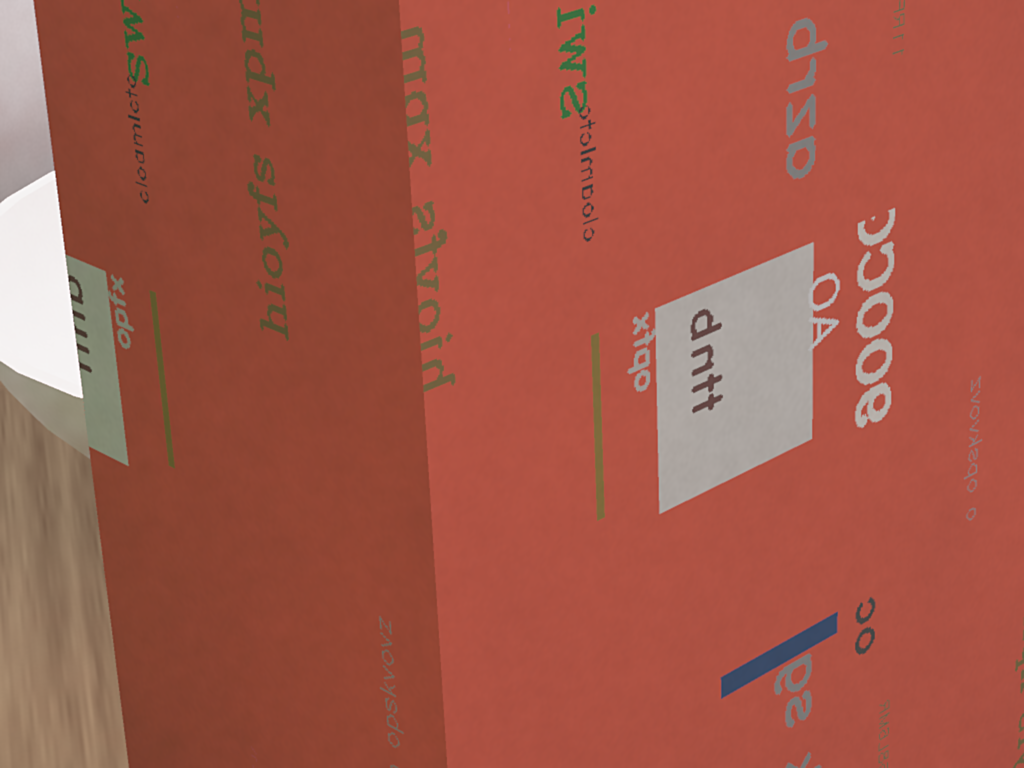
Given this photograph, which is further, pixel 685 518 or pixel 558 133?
pixel 685 518

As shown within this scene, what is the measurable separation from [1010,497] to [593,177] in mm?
87

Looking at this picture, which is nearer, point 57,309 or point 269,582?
point 269,582

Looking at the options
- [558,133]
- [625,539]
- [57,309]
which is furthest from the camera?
[57,309]

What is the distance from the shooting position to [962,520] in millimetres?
284

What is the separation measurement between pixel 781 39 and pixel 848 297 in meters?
0.03

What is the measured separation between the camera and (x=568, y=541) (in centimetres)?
23.7

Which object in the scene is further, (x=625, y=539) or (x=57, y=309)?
(x=57, y=309)

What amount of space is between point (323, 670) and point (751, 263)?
58mm

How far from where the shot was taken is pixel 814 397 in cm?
25.8

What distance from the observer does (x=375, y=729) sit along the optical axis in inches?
9.50

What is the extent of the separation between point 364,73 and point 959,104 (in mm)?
78

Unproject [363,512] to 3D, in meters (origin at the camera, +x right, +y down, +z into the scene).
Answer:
(-0.014, 0.012, 0.231)

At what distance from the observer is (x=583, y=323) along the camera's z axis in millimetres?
230

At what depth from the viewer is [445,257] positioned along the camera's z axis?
21.6 centimetres

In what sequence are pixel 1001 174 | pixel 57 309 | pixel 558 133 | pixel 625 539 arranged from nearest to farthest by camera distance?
pixel 558 133 < pixel 625 539 < pixel 1001 174 < pixel 57 309

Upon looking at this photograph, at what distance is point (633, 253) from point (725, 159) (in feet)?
0.05

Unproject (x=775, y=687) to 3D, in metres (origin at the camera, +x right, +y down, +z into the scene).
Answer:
(0.028, 0.032, 0.267)

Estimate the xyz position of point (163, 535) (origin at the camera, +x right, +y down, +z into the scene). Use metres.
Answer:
(-0.036, 0.016, 0.260)

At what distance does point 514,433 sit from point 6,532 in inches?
10.11

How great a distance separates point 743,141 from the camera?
0.783 ft

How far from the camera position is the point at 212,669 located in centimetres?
26.1

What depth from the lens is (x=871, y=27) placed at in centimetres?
24.8
